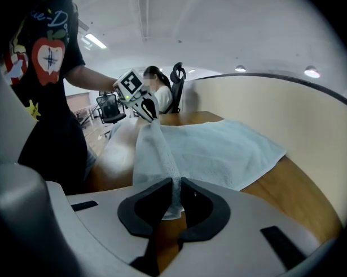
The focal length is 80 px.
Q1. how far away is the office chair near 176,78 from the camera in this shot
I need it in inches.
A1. 25.8 inches from the camera.

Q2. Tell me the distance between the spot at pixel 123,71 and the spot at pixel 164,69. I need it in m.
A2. roughly 1.811 meters

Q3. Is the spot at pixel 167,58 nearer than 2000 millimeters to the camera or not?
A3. No.

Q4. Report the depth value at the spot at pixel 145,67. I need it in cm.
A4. Depth: 288.3 centimeters.

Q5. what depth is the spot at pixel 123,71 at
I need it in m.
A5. Roughly 2.811 meters.

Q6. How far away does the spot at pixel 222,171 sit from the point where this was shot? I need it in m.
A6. 0.140 meters or so.

